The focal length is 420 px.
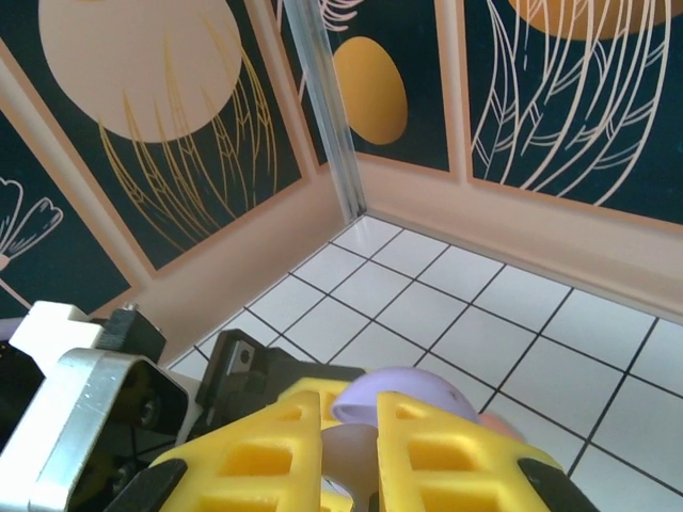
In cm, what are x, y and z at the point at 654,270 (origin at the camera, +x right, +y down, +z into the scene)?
(38.8, 1.2, 51.7)

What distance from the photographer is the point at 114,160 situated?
0.569 m

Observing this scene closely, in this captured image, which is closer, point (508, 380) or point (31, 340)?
point (31, 340)

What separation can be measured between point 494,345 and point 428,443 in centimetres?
50.8

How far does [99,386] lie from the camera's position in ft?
0.347

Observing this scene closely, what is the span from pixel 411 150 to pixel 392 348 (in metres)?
0.333

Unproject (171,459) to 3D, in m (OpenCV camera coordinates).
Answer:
(-0.026, 0.031, 0.064)

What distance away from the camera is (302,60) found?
27.78 inches

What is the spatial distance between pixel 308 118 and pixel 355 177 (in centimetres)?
15.3

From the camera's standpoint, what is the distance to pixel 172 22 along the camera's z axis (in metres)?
0.562

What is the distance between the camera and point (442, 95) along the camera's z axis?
0.596 meters

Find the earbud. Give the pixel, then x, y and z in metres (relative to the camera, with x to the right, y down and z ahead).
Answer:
[351, 453], at (0.002, 0.041, 0.090)

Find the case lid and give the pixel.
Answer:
[411, 394]

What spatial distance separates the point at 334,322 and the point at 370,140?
341 mm

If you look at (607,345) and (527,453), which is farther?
(607,345)

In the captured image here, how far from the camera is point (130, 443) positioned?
11.3 centimetres

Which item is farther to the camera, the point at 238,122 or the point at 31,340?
the point at 238,122

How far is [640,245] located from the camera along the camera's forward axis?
513mm

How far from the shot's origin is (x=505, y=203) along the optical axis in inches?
24.66
